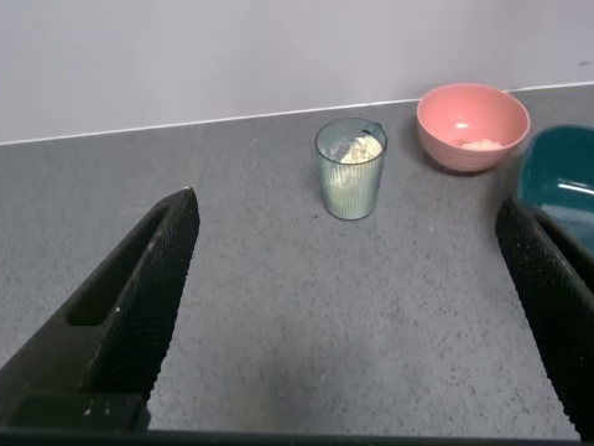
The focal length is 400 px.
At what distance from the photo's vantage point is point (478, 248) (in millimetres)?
479

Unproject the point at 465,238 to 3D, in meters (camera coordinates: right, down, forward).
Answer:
(0.211, 0.019, 0.490)

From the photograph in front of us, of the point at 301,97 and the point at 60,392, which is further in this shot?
the point at 301,97

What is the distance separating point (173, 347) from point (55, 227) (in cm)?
27.3

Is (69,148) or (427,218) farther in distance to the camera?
(69,148)

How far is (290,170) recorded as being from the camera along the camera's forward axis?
1.962 feet

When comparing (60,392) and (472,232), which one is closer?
(60,392)

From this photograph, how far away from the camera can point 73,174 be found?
63.6 centimetres

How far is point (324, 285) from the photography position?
469 mm

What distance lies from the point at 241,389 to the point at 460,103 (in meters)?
0.48

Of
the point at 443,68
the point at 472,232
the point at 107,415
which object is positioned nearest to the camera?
the point at 107,415

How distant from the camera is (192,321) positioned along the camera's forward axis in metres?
0.46

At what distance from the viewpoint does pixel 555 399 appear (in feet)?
1.21

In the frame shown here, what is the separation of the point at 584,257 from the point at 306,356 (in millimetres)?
359

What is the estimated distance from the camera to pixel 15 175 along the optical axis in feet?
2.13

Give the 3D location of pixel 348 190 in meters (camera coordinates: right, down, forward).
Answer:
(0.062, -0.039, 0.477)

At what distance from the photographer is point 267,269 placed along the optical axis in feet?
1.61

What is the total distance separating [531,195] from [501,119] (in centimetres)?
12.3

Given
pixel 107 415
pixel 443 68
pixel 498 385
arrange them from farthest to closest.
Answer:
1. pixel 443 68
2. pixel 498 385
3. pixel 107 415

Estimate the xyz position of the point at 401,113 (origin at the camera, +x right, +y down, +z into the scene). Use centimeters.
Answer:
(17.5, -18.2, 65.7)

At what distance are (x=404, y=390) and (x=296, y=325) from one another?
0.424ft

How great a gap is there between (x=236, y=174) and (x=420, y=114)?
27.6cm

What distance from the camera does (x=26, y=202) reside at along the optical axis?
1.991ft
